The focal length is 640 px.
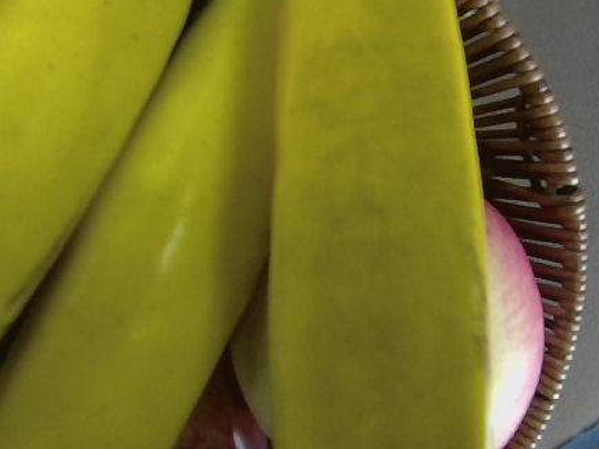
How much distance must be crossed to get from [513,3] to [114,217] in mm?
143

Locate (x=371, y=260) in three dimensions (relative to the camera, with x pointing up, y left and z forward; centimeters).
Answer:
(-0.5, -1.1, 9.7)

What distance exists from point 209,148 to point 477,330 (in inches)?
2.37

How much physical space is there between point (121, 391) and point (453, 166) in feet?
0.236

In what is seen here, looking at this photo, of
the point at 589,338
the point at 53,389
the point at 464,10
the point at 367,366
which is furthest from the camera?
the point at 589,338

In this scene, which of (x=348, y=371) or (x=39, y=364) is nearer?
(x=348, y=371)

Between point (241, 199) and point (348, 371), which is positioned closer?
point (348, 371)

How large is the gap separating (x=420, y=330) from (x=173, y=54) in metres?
0.080

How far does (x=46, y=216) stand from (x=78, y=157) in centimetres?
1.2

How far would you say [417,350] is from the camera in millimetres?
92

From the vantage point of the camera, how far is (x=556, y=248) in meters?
0.175

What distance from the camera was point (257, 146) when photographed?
126 millimetres

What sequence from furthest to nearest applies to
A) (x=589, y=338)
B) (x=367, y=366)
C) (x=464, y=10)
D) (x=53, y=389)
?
(x=589, y=338) → (x=464, y=10) → (x=53, y=389) → (x=367, y=366)

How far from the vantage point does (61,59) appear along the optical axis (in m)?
0.113

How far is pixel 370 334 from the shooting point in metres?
0.094

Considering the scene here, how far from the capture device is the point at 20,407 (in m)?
0.121

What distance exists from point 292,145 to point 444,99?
0.086 ft

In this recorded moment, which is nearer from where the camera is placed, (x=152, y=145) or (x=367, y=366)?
(x=367, y=366)

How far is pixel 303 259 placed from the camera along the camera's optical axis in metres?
0.101

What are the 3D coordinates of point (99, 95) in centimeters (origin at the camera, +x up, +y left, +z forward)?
(2.4, 3.7, 11.8)

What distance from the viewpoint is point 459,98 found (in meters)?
0.105

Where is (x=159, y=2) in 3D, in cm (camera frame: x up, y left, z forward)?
(4.4, 2.8, 12.6)

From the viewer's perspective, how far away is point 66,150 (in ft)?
0.379
